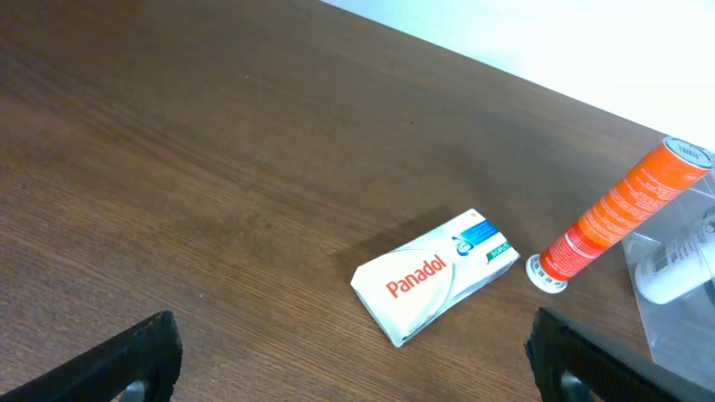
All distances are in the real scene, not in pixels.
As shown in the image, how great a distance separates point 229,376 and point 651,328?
1.048ft

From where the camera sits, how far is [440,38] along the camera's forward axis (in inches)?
22.21

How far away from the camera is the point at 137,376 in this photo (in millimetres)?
77

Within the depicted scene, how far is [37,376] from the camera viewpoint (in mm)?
177

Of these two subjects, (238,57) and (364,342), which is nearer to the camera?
(364,342)

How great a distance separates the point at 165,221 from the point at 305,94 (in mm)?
207

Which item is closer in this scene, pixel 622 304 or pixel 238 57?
pixel 622 304

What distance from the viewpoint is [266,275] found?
242mm

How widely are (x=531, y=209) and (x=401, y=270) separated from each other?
0.614 feet

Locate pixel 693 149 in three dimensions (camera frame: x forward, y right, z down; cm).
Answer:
(20.5, 19.1, -3.0)

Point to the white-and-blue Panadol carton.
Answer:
(436, 275)

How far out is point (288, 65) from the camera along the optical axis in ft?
1.39

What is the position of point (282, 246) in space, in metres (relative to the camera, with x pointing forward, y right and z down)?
(0.260, -0.054, 0.032)

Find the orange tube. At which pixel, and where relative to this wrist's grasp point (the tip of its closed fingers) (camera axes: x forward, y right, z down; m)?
(617, 209), offset (0.132, 0.165, -0.029)

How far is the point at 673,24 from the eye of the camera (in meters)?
0.47

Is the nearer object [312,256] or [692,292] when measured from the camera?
[312,256]

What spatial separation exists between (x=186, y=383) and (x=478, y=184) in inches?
11.51

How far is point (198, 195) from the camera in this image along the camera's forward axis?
272 mm

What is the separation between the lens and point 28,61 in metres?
0.32
